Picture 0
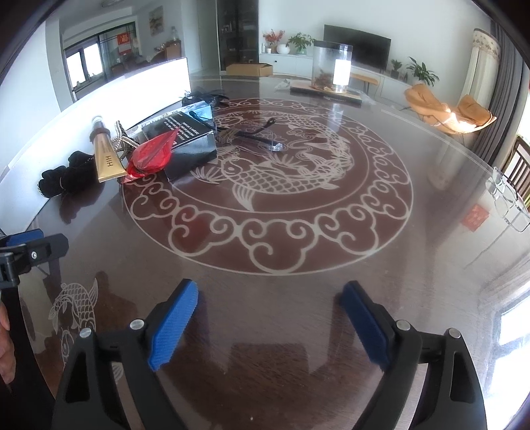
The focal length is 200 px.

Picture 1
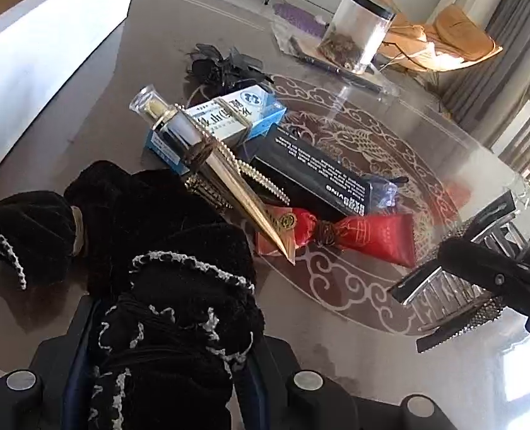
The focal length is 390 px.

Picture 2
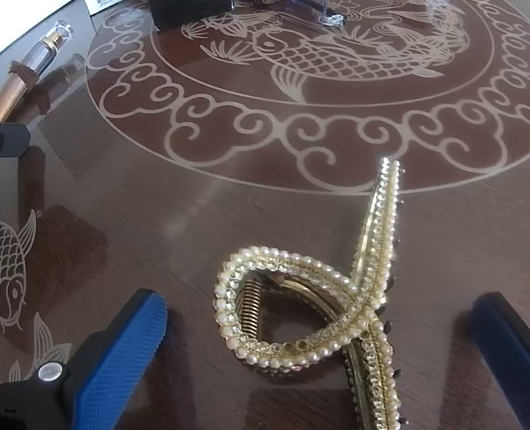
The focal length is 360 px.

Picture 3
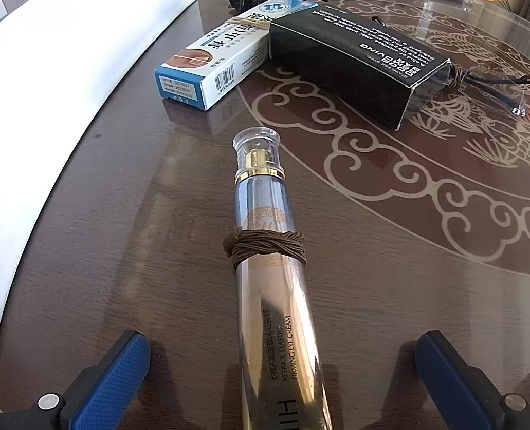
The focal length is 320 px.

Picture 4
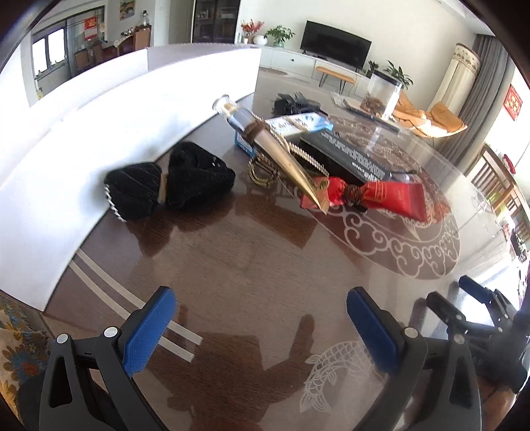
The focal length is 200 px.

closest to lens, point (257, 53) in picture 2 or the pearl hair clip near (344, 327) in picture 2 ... pearl hair clip near (344, 327) in picture 2
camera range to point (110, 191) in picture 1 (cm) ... 19.0
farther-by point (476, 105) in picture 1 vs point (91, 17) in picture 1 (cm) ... 210.4
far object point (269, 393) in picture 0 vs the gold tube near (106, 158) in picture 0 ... gold tube near (106, 158) in picture 0
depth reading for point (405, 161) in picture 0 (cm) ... 21.6
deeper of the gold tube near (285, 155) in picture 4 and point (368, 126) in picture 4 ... point (368, 126) in picture 4
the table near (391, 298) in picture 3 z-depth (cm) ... 11.8
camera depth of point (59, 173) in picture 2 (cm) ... 16.6
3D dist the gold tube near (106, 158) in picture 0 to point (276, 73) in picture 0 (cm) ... 312.9
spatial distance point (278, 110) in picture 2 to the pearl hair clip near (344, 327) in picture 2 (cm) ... 11.5
